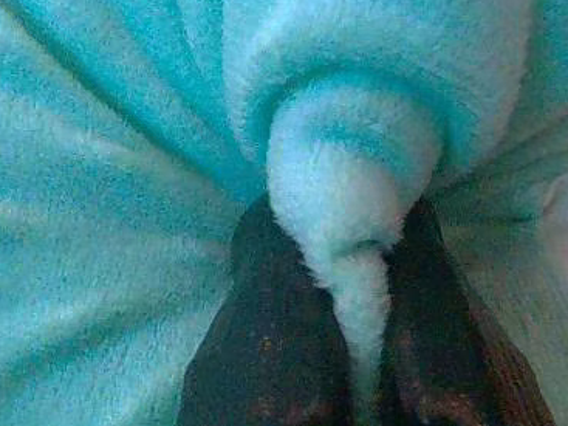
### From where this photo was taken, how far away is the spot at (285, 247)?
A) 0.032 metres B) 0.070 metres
B) 0.070 metres

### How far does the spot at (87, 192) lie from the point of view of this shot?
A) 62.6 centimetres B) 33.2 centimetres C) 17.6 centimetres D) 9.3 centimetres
D) 9.3 centimetres

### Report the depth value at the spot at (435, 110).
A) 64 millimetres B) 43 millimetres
A) 64 millimetres

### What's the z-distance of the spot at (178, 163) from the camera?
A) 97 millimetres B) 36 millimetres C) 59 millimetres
A) 97 millimetres

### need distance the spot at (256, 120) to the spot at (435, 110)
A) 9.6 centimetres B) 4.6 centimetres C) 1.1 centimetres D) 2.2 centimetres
D) 2.2 centimetres

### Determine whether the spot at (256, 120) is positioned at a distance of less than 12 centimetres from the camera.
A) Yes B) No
A) Yes

